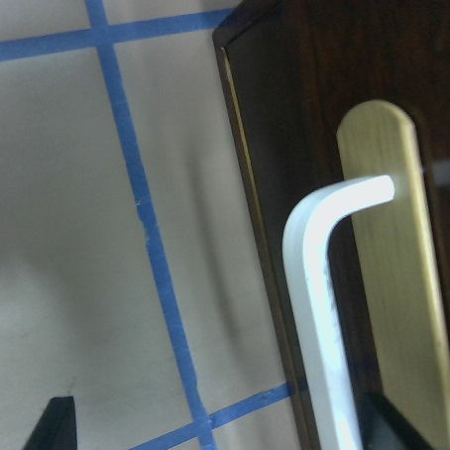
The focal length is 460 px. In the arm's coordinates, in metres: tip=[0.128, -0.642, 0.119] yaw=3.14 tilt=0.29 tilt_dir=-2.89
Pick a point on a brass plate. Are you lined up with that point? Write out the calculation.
Brass plate: at (397, 296)
Going straight down, the gripper lands at: (145, 329)
Error right in the picture ≈ 0.065 m
Error up in the picture ≈ 0.035 m
Picture right, in the arm's axes = (cos(yaw), sin(yaw)) = (cos(3.14), sin(3.14)) = (-1.000, 0.002)
Picture up, in the arm's axes = (-sin(yaw), cos(yaw)) = (-0.002, -1.000)
Move = error right × picture right + error up × picture up = 0.065 × (-1.000, 0.002) + 0.035 × (-0.002, -1.000) = (-0.065, -0.035) m
Target = tip + move = (0.128, -0.642) + (-0.065, -0.035) = (0.063, -0.677) m
Length of the move = √((-0.065)² + (-0.035)²) = 0.074 m
Lined up (within 0.02 m)? 0.074 ≥ 0.02, so no
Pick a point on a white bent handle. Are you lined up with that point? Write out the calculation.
White bent handle: at (312, 296)
Going straight down, the gripper lands at: (145, 329)
Error right in the picture ≈ 0.027 m
Error up in the picture ≈ 0.039 m
Picture right, in the arm's axes = (cos(yaw), sin(yaw)) = (cos(3.14), sin(3.14)) = (-1.000, 0.002)
Picture up, in the arm's axes = (-sin(yaw), cos(yaw)) = (-0.002, -1.000)
Move = error right × picture right + error up × picture up = 0.027 × (-1.000, 0.002) + 0.039 × (-0.002, -1.000) = (-0.027, -0.039) m
Target = tip + move = (0.128, -0.642) + (-0.027, -0.039) = (0.101, -0.681) m
Length of the move = √((-0.027)² + (-0.039)²) = 0.047 m
Lined up (within 0.02 m)? 0.047 ≥ 0.02, so no
